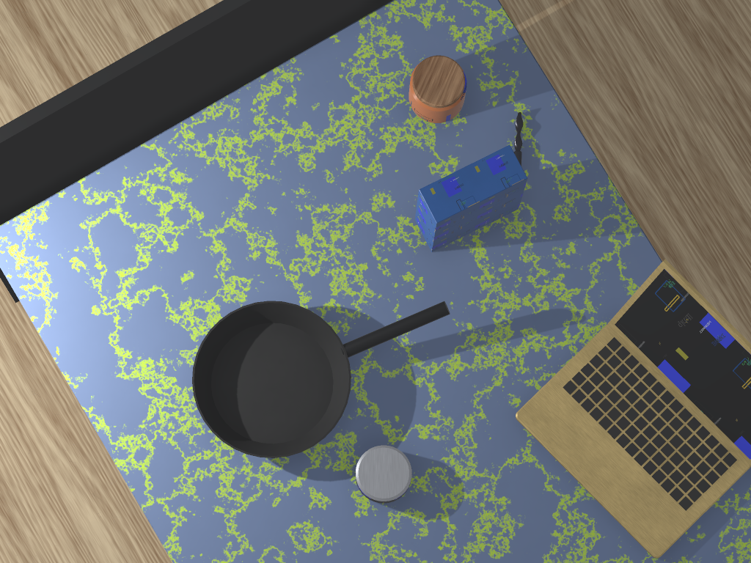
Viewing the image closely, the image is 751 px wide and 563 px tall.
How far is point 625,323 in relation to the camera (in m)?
4.400

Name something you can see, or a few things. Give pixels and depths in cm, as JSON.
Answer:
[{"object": "laptop", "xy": [653, 410], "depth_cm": 440.1}, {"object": "jar", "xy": [437, 89], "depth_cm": 439.6}]

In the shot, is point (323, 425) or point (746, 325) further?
point (746, 325)

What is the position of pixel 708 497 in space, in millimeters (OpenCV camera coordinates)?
(502, 326, 4379)

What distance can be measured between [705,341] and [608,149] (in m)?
0.873

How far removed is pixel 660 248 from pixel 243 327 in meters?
0.975

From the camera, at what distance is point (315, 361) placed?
441.6 cm

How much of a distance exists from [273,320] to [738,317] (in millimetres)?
1017

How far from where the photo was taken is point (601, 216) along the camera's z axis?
14.658 feet

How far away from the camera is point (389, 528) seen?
172.27 inches

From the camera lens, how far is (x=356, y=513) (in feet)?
14.366

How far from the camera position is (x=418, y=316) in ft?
14.329

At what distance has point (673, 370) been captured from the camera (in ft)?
14.389

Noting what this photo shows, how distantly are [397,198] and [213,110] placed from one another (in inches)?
12.48

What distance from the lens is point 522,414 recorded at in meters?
4.398

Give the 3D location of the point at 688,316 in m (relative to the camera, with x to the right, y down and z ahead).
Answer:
(0.464, 0.052, 4.303)

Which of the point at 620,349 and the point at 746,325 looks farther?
the point at 746,325
